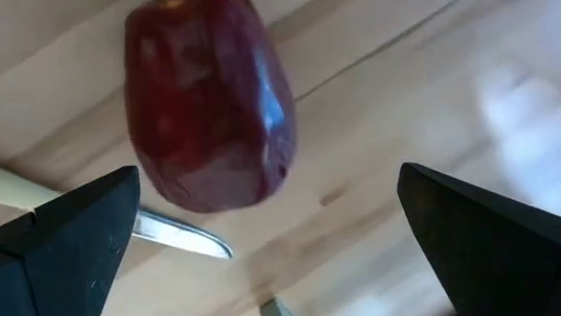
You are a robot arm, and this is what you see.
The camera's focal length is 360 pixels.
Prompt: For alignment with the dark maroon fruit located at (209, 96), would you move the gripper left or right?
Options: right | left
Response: left

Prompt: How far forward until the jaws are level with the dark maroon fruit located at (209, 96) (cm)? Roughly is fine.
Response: 1 centimeter

